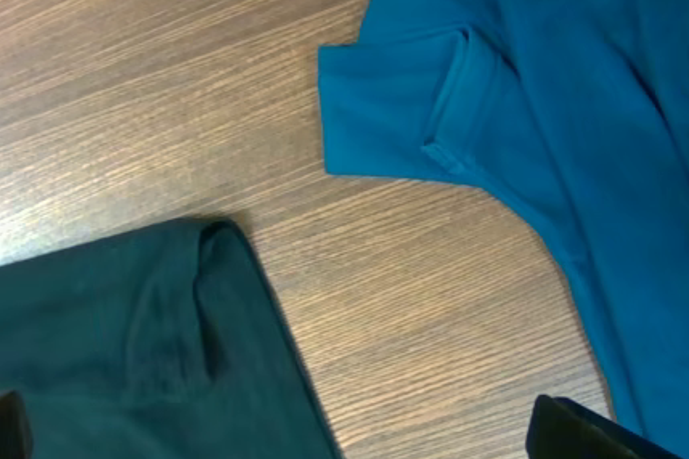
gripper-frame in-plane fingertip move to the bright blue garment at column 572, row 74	right 16.1cm; up 2.7cm
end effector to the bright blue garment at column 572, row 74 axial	23.9cm
